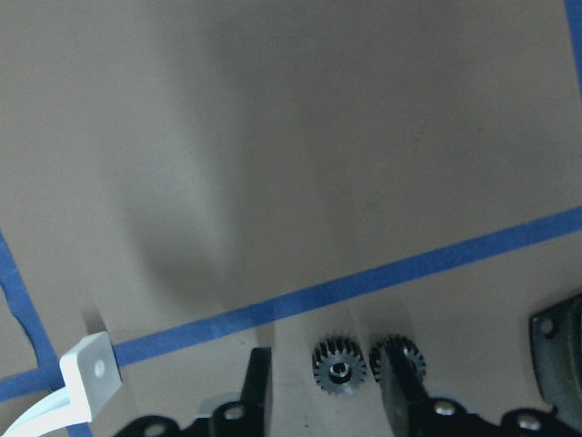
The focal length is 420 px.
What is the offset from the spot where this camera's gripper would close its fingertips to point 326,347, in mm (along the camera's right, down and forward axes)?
(2, -4, 17)

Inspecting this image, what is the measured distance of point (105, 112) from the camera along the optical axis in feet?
0.521

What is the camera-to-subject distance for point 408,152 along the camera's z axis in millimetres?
166

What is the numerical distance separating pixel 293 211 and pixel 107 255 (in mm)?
76

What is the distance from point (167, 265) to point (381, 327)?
0.093 metres

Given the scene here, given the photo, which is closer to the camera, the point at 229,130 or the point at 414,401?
the point at 414,401

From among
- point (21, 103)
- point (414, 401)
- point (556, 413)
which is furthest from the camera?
point (556, 413)

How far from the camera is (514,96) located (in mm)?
163

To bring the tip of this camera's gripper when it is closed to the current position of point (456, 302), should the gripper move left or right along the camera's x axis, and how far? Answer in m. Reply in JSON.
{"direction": "right", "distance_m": 0.056}

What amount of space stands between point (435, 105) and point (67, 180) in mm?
145

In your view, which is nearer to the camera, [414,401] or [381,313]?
[414,401]

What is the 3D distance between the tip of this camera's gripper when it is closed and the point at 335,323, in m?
0.023

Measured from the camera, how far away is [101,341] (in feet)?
0.558

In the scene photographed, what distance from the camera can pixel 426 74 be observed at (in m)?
0.160

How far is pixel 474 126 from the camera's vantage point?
6.48 inches

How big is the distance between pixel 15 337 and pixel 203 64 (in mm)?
135

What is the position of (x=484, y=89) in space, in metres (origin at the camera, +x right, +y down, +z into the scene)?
(0.073, -0.050, 0.162)

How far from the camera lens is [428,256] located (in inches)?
6.84

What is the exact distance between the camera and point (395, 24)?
0.156 metres

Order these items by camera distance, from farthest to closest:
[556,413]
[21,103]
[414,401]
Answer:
1. [556,413]
2. [21,103]
3. [414,401]

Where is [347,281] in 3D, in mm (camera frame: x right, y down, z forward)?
(23, 25, 175)

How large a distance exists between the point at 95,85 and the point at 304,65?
0.256 feet

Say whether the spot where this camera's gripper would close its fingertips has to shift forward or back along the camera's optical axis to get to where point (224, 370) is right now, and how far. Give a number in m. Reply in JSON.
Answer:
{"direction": "forward", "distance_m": 0.020}

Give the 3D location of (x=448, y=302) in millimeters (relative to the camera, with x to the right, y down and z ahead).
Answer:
(65, 35, 178)

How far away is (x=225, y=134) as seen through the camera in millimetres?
162

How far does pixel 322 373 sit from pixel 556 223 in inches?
4.52

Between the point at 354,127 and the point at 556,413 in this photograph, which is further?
the point at 556,413
